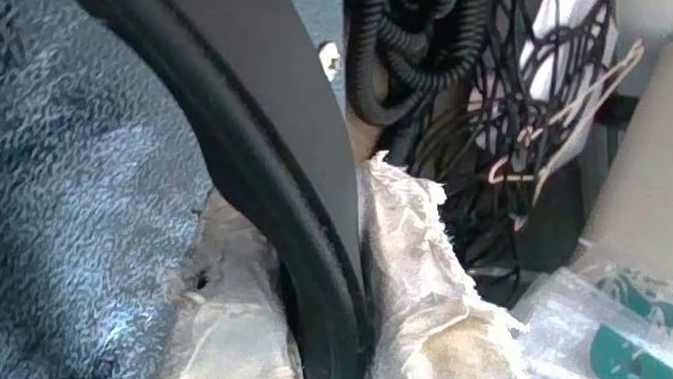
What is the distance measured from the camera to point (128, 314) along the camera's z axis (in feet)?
0.883

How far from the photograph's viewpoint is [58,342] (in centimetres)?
24.0

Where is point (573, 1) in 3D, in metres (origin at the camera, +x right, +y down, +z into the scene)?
(0.252, -0.201, 0.870)

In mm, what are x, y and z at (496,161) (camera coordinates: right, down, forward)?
(167, -29, 842)

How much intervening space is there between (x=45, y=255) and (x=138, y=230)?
4.1 cm

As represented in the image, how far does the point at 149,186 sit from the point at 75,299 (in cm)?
4.6

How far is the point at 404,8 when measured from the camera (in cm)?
64.3

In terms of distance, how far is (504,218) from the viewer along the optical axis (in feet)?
3.190

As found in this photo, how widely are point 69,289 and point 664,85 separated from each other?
96.3 cm

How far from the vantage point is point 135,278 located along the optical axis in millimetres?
268

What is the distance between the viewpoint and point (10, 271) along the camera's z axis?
0.707 feet

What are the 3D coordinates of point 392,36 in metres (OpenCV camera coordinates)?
(0.045, -0.125, 0.647)

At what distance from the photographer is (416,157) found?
0.782 meters

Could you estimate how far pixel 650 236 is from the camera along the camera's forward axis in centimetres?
97.5

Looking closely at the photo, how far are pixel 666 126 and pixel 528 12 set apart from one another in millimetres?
318

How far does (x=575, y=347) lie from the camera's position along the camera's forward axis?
0.754 meters
